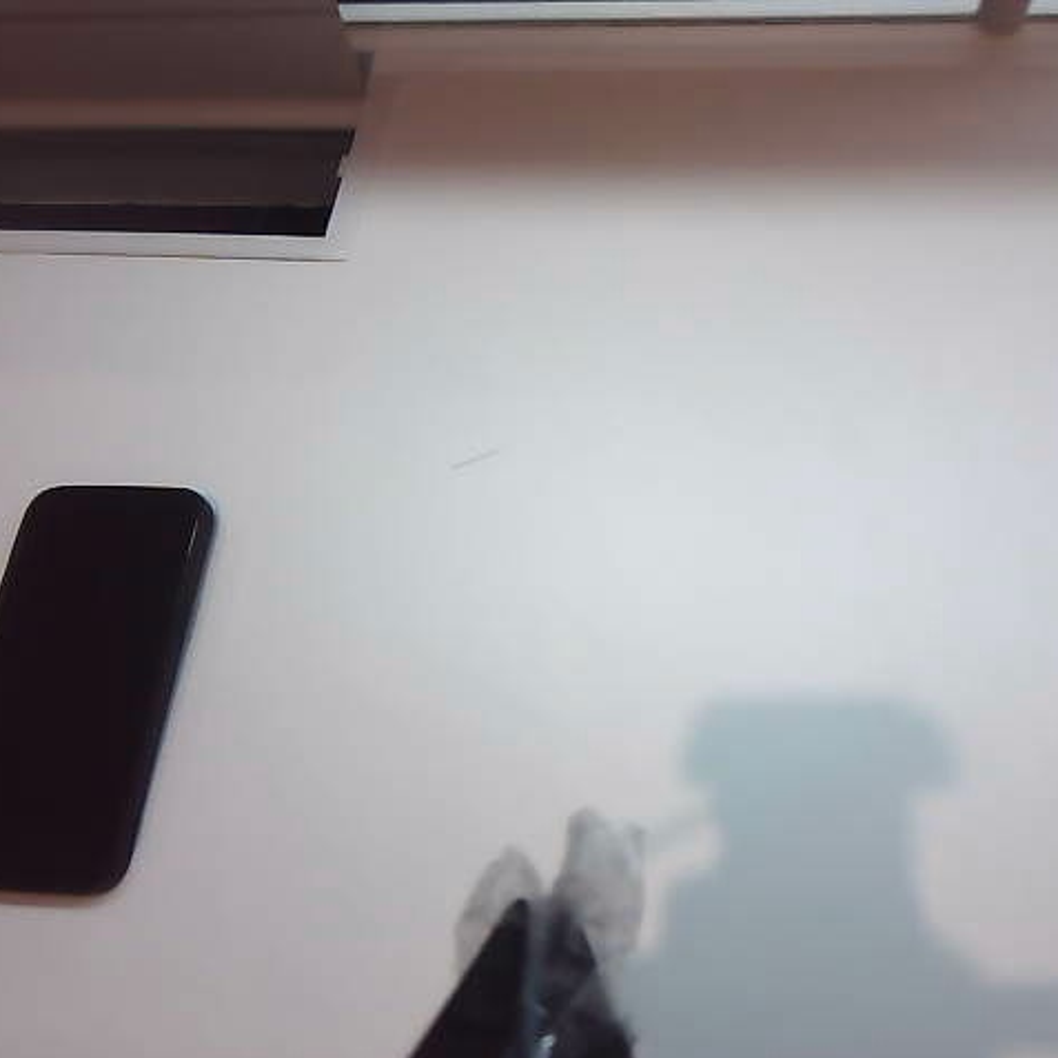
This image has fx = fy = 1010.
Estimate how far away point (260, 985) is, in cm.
35.6
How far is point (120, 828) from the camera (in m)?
0.374
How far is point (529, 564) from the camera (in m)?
0.412
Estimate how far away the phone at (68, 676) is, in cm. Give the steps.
Real size ~ 16.1 cm
Edges: (15, 889), (117, 487)
Size in the image = sqrt((117 - 15)**2 + (889 - 487)**2) = 415 px
Depth = focal length * real size / size in the image = 1010 * 16.1 / 415 = 39.2 cm
